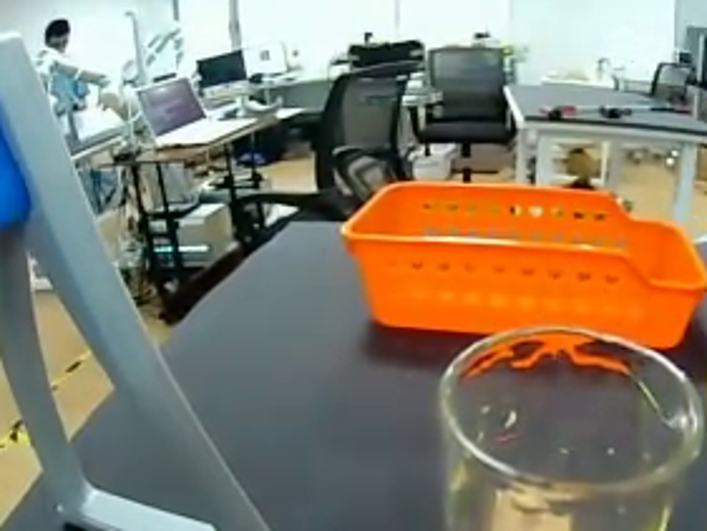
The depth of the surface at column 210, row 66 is 558cm.
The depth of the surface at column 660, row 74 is 381cm.
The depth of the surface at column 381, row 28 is 494cm.
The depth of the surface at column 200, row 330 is 49cm.
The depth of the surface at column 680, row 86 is 382cm.
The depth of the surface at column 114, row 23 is 508cm.
